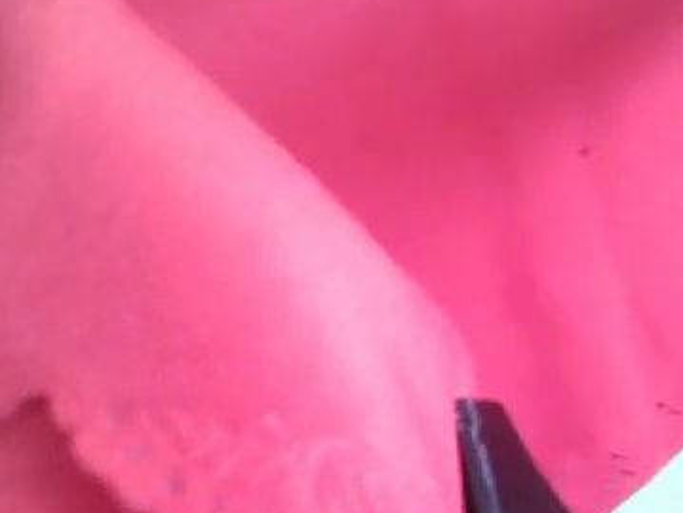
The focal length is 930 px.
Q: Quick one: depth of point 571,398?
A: 35.9cm.
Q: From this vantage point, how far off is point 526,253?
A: 34.1cm.
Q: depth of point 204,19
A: 27.6cm.
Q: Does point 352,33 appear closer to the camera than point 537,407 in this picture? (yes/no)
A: Yes.
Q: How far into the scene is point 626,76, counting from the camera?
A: 35.2cm.
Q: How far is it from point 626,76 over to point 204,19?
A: 16.8cm.
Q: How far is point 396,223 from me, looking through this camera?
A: 31.4cm.
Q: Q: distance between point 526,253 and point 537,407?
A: 6.0cm.
